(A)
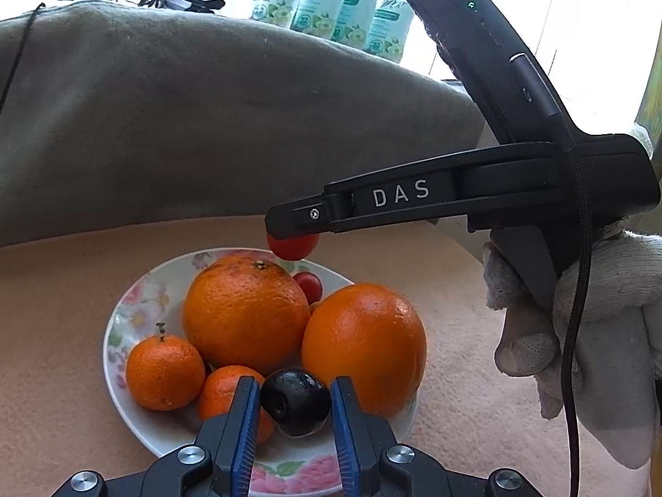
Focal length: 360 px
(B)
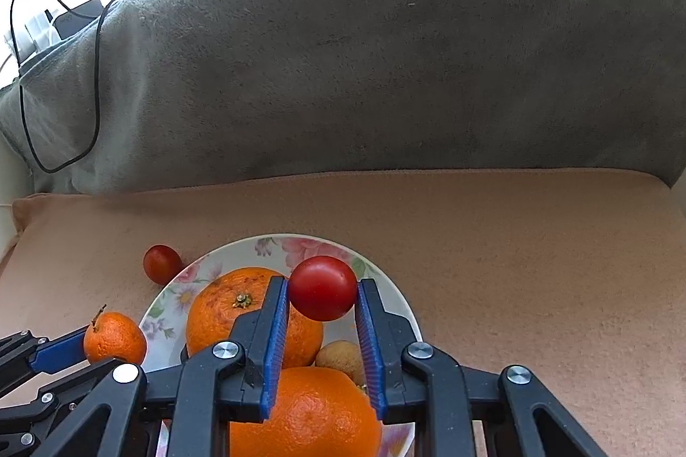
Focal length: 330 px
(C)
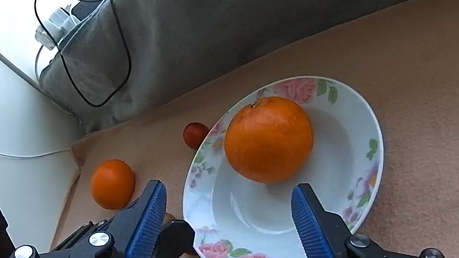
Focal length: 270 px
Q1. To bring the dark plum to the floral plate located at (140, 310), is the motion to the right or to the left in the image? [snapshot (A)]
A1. left

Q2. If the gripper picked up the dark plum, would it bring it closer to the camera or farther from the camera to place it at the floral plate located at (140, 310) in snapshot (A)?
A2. farther

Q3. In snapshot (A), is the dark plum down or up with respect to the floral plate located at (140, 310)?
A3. down

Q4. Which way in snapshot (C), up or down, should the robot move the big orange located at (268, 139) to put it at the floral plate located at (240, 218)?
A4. down

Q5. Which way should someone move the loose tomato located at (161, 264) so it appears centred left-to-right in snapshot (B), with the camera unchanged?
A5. right

